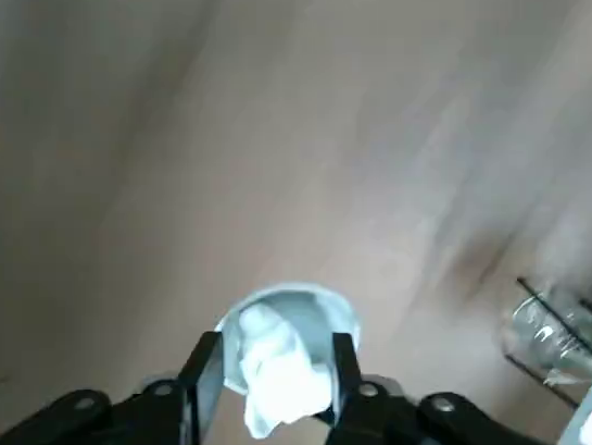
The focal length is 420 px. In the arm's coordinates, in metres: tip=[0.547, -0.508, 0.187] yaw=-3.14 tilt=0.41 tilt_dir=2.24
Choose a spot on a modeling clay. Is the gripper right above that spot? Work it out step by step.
Modeling clay: at (278, 374)
Where the gripper would land: (279, 353)
Error right in the picture ≈ -0.003 m
Error up in the picture ≈ 0.006 m, after correcting for the viewing angle (in raw pixels, the point is below the landing spot)
Picture right, in the arm's axes = (cos(yaw), sin(yaw)) = (cos(-3.14), sin(-3.14)) = (-1.000, -0.002)
Picture up, in the arm's axes = (-sin(yaw), cos(yaw)) = (0.002, -1.000)
Move = error right × picture right + error up × picture up = -0.003 × (-1.000, -0.002) + 0.006 × (0.002, -1.000) = (0.003, -0.006) m
Target = tip + move = (0.547, -0.508) + (0.003, -0.006) = (0.550, -0.514) m
Length of the move = √(0.003² + (-0.006)²) = 0.007 m
Lined up (within 0.02 m)? 0.007 < 0.02, so yes
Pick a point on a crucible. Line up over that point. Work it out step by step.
Crucible: at (322, 314)
Where the gripper would land: (279, 353)
Error right in the picture ≈ 0.019 m
Error up in the picture ≈ 0.009 m
Picture right, in the arm's axes = (cos(yaw), sin(yaw)) = (cos(-3.14), sin(-3.14)) = (-1.000, -0.002)
Picture up, in the arm's axes = (-sin(yaw), cos(yaw)) = (0.002, -1.000)
Move = error right × picture right + error up × picture up = 0.019 × (-1.000, -0.002) + 0.009 × (0.002, -1.000) = (-0.019, -0.009) m
Target = tip + move = (0.547, -0.508) + (-0.019, -0.009) = (0.528, -0.517) m
Length of the move = √((-0.019)² + (-0.009)²) = 0.021 m
Already lined up (within 0.02 m)? 0.021 ≥ 0.02, so no
